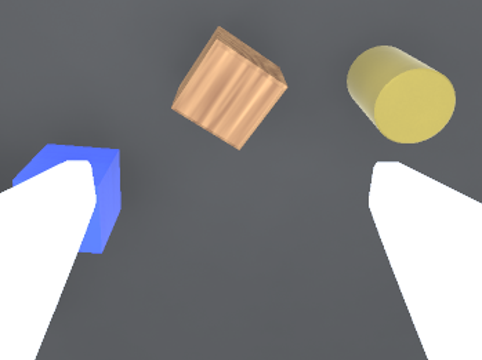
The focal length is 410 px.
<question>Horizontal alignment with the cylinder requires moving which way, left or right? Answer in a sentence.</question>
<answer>In this image, the cylinder sits on the gripper's right.</answer>
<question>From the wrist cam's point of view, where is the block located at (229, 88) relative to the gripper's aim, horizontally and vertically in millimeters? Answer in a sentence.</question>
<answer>The end effector points straight at the block located at (229, 88) after shifting 1 millimeter to the left and 16 millimeters up.</answer>
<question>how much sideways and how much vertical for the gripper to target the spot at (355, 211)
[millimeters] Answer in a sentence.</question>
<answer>Before approaching the spot at (355, 211), the arm must first move 60 millimeters to the right and 56 millimeters down.</answer>
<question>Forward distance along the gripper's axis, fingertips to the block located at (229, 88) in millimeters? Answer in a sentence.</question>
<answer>Ignoring sideways offset, the block located at (229, 88) is ahead of the fingertips along the tool axis by 37 millimeters.</answer>
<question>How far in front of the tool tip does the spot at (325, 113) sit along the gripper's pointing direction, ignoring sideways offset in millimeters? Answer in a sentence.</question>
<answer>Looking down the gripper's axis, the fingertips are behind the spot at (325, 113) by 68 millimeters.</answer>
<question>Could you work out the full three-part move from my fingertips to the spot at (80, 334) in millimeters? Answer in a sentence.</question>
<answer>In gripper coordinates, the offset from the fingertips to the spot at (80, 334) is 86 millimeters to the left, 140 millimeters down and 68 millimeters forward.</answer>
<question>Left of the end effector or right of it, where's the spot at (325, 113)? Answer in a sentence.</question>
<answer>Compared with the jaws, the spot at (325, 113) is off to the right.</answer>
